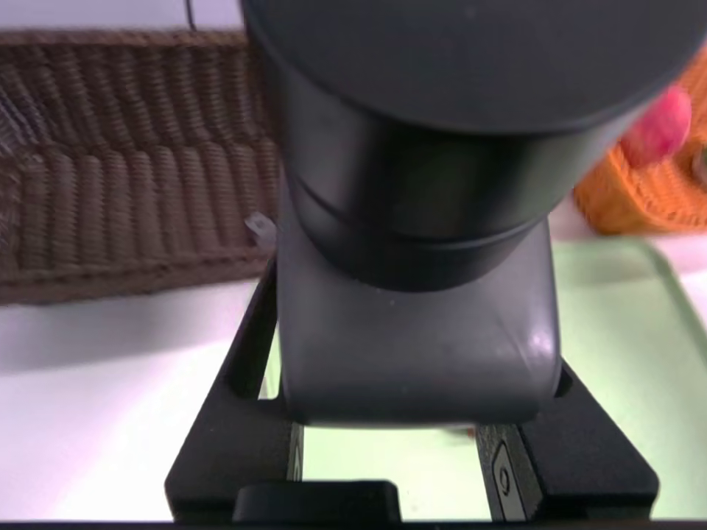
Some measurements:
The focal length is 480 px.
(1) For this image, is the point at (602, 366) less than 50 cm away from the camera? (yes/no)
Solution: yes
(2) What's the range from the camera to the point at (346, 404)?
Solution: 7.2 cm
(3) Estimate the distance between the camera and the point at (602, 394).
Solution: 39.2 cm
